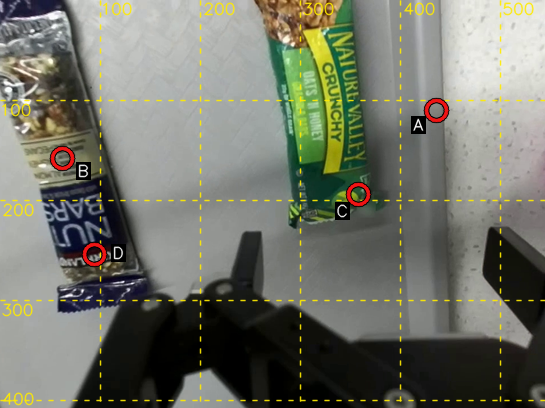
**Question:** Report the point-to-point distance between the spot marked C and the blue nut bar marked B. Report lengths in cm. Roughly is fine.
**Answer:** 15

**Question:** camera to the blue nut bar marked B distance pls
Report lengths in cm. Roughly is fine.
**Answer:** 21

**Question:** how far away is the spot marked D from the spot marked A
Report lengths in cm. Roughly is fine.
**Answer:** 19

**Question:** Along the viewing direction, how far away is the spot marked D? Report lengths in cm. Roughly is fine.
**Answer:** 22

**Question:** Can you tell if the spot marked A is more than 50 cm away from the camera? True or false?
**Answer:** false

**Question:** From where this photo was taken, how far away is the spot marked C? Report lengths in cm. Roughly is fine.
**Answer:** 21

